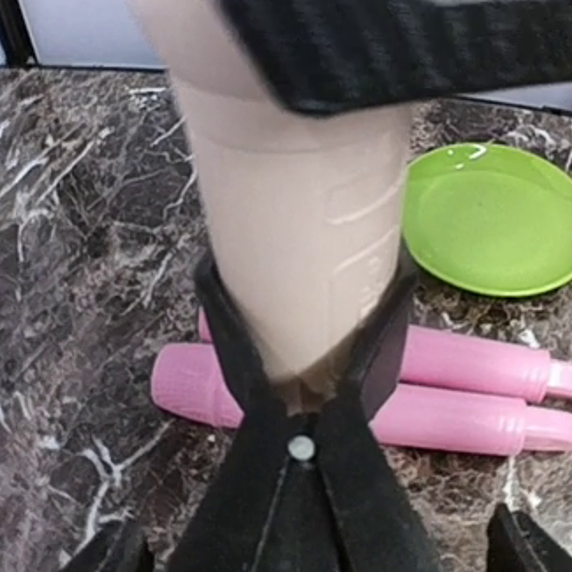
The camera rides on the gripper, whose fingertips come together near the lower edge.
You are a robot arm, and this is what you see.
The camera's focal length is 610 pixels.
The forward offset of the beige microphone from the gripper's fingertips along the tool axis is 0.011 m.
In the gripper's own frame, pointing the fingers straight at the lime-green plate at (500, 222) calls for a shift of 0.136 m right and 0.077 m down.
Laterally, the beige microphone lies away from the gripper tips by 0.003 m left.
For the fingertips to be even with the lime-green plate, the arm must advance 0.321 m.
